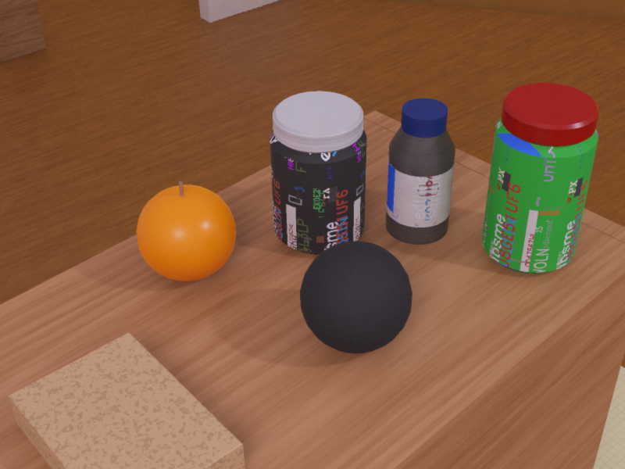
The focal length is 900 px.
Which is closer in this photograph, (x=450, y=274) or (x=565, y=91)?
(x=565, y=91)

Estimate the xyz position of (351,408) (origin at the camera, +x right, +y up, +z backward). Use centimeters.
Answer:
(2.2, -9.8, -51.1)

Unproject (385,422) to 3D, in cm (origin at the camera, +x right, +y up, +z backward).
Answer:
(4.1, -10.5, -50.2)

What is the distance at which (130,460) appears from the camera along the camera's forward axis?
45.3cm

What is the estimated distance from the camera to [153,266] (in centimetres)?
58.1

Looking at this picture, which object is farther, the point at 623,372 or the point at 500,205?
the point at 623,372

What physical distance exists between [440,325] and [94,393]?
21.4 centimetres

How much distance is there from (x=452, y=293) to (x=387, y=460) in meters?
0.145

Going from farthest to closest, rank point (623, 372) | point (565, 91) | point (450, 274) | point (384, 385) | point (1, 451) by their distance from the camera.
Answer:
point (623, 372), point (450, 274), point (565, 91), point (384, 385), point (1, 451)

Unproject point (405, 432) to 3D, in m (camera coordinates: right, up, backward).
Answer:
(0.051, -0.109, -0.496)

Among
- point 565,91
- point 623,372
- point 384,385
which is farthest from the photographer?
point 623,372

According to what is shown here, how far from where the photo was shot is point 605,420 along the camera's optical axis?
728mm

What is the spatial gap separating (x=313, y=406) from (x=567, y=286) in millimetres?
196

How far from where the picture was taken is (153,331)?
564 millimetres

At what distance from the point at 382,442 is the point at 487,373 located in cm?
8.2

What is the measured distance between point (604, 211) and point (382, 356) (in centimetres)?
226.5

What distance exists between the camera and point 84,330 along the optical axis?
22.26 inches

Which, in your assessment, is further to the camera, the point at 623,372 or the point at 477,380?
the point at 623,372

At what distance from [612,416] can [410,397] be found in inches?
22.15

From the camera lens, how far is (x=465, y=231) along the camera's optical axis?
64.3 cm

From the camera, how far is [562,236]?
1.907 feet

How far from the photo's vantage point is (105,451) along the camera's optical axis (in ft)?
1.500

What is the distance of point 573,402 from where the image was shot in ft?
2.121
